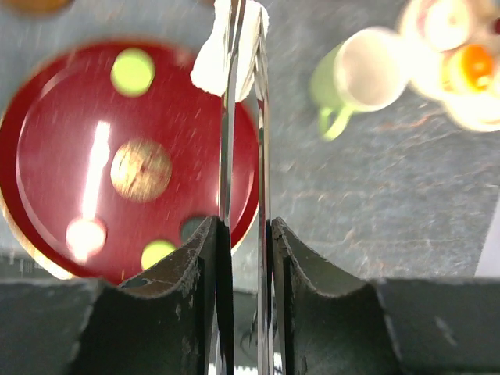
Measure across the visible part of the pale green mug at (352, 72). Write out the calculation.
True size ≈ 7.8 cm
Endpoints: (336, 47), (376, 110)
Apparent size = √((376 − 336)² + (110 − 47)²) = 75 px
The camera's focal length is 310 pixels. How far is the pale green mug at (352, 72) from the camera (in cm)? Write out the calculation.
Distance from the camera = focal length × true size ÷ apparent size = 310 × 7.8 ÷ 75 = 32.2 cm
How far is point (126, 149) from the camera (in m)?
0.37
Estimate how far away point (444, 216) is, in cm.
47.8
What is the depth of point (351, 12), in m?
0.41
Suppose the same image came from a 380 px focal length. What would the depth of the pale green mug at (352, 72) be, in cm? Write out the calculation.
Distance from the camera = focal length × true size ÷ apparent size = 380 × 7.8 ÷ 75 = 39.5 cm
